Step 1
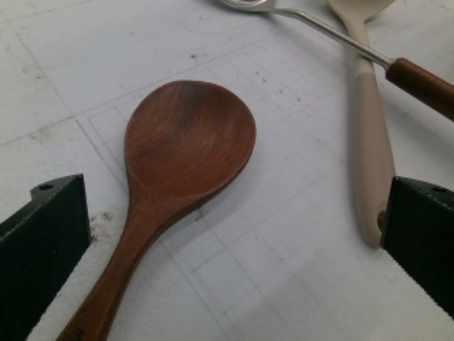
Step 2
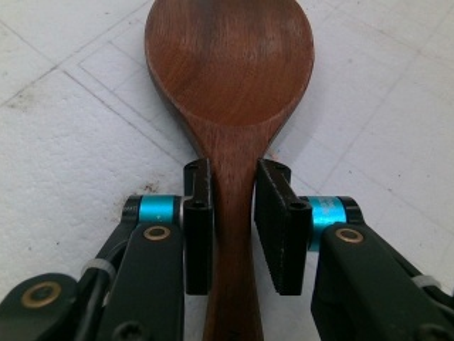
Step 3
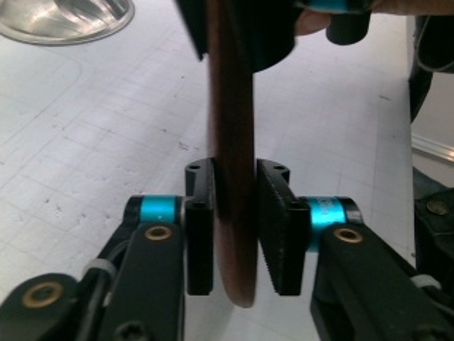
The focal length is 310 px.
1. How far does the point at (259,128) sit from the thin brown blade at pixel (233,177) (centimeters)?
15.5
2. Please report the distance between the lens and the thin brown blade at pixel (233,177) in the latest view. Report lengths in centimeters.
9.8
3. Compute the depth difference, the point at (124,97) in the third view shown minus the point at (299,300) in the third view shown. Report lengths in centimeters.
8.0
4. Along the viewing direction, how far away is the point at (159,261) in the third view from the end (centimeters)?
15.0
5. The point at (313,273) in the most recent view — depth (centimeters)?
17.8
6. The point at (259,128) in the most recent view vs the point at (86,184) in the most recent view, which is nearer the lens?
point at (86,184) in the most recent view
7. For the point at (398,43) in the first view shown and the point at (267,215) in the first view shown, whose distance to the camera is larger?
point at (398,43) in the first view shown
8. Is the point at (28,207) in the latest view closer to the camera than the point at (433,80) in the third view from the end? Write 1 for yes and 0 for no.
1
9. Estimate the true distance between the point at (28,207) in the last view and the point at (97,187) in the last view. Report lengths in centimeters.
4.1
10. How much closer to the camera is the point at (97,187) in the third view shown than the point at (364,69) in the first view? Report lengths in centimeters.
4.7
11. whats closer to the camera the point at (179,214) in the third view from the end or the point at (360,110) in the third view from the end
point at (179,214) in the third view from the end
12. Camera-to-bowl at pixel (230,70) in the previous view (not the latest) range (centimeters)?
12.0
